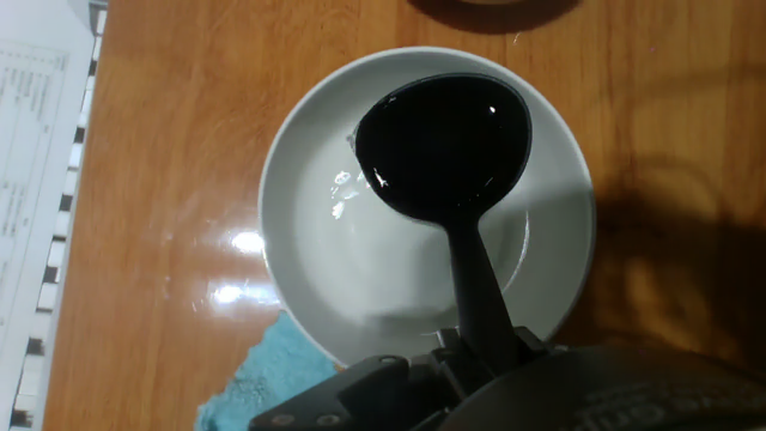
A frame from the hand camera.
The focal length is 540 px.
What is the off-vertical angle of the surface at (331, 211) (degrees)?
61°
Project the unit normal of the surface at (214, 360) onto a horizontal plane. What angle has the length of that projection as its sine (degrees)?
0°
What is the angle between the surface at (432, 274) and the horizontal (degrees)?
4°
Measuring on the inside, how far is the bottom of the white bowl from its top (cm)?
7.4 cm
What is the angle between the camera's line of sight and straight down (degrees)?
6°
